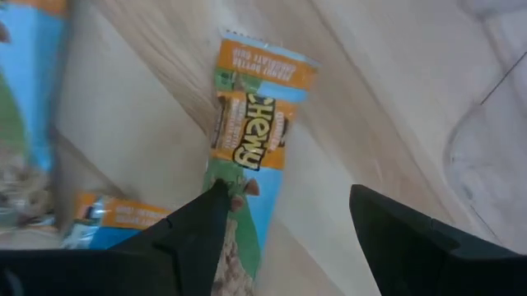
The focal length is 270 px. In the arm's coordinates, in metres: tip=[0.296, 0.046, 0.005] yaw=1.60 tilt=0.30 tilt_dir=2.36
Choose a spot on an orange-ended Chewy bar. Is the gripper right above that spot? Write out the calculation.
Orange-ended Chewy bar: at (246, 156)
Spot straight below the gripper: (277, 181)
Error right in the picture ≈ -0.018 m
Error up in the picture ≈ 0.016 m
Picture right, in the arm's axes = (cos(yaw), sin(yaw)) = (cos(1.60), sin(1.60)) = (-0.029, 1.000)
Picture up, in the arm's axes = (-sin(yaw), cos(yaw)) = (-1.000, -0.029)
Move = error right · picture right + error up · picture up = -0.018 · (-0.029, 1.000) + 0.016 · (-1.000, -0.029) = (-0.015, -0.018) m
New position = tip + move = (0.296, 0.046) + (-0.015, -0.018) = (0.281, 0.028) m
Length of the move = √((-0.015)² + (-0.018)²) = 0.023 m
Lined up (within 0.02 m)? 0.023 ≥ 0.02, so no
